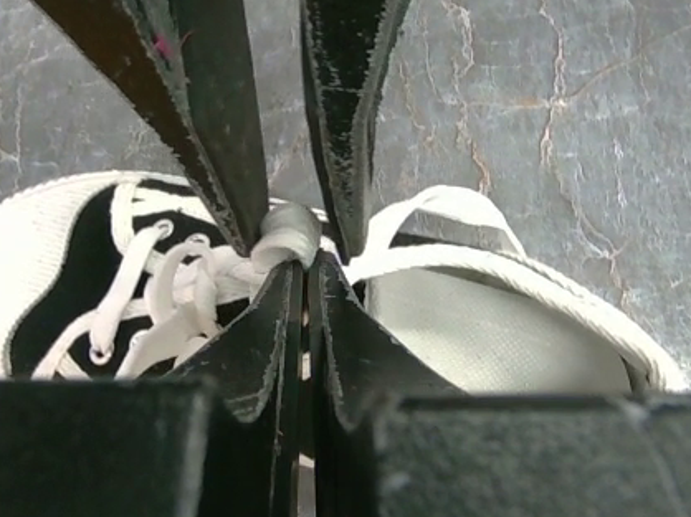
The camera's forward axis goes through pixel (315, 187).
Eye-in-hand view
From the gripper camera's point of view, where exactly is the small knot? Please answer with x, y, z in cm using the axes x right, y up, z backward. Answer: (-0.5, -0.8, -13.7)
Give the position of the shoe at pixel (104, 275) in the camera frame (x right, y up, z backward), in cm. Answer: (-7.0, -2.9, -21.4)
